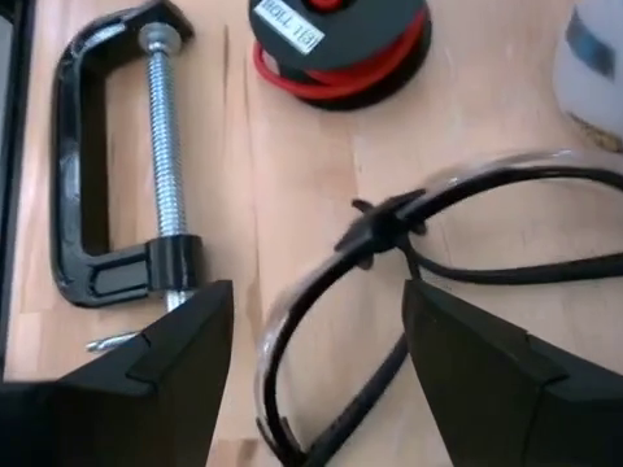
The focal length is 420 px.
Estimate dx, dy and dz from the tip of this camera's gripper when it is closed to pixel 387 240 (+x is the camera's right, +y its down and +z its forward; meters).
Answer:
(0.022, -0.016, 0.027)

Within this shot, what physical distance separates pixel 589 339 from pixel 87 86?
0.782 feet

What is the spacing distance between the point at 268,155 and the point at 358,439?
0.12 meters

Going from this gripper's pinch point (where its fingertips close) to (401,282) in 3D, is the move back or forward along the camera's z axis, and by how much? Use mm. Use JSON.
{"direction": "forward", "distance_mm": 47}

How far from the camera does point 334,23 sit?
0.15 metres

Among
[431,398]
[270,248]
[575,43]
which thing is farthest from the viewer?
[270,248]

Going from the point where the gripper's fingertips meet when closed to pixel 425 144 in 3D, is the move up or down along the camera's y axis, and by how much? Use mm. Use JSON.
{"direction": "up", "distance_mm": 52}

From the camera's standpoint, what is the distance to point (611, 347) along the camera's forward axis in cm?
13.7

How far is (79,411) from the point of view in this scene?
0.121ft

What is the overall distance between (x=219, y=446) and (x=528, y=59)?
0.19 meters

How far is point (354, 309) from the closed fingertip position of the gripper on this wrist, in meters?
0.05

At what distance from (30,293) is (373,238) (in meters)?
0.18

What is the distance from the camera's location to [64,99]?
0.20 meters

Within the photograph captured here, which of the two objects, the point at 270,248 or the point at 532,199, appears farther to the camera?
the point at 270,248

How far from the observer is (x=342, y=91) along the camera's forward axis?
0.17m

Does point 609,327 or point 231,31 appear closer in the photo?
point 609,327

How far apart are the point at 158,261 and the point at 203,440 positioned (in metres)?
0.10

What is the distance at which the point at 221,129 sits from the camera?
192mm

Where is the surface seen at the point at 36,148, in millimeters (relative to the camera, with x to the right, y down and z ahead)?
(-153, -47, 223)

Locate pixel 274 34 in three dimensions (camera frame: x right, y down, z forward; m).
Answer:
(-0.014, -0.074, 0.155)

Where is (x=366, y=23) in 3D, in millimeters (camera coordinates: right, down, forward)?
(19, -72, 146)

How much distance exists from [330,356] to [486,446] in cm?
8.6

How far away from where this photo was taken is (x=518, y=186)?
15.3 centimetres

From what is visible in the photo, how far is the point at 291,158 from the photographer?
180mm

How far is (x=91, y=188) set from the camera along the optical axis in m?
0.19

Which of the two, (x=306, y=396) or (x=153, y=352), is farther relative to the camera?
(x=306, y=396)

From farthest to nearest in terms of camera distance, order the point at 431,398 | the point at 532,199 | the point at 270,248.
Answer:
the point at 270,248
the point at 532,199
the point at 431,398
